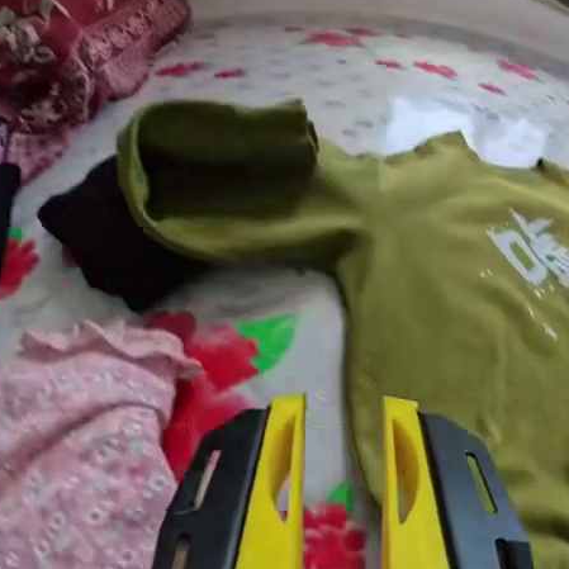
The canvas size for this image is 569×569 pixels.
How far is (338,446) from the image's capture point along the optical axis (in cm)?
35.6

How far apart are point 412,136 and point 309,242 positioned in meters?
0.519

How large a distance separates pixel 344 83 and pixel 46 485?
47.66 inches

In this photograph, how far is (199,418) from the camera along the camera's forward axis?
1.264 ft

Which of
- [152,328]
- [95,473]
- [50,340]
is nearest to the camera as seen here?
[95,473]

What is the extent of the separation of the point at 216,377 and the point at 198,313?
0.331 feet

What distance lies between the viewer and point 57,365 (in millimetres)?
333

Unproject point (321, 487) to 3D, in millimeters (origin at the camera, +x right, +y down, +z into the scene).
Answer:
(34, 208, 328)

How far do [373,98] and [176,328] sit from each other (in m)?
0.885

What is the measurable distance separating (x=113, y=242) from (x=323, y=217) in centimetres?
30.1

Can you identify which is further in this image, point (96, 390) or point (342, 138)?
point (342, 138)

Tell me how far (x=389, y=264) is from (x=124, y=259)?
14.25 inches

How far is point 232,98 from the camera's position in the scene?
994mm

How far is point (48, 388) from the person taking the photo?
0.979 feet

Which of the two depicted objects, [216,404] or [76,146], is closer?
[216,404]

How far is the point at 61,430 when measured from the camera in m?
0.273

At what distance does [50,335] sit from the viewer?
36.2cm

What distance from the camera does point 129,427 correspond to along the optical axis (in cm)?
27.9

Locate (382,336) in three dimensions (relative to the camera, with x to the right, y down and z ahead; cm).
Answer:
(11.6, 5.9, 41.5)

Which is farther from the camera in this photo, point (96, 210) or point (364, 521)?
point (96, 210)

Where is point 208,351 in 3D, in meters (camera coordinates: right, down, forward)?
(-0.096, 0.080, 0.442)

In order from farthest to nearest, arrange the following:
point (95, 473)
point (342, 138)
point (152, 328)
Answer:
point (342, 138), point (152, 328), point (95, 473)

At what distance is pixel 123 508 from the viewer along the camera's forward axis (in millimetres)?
234
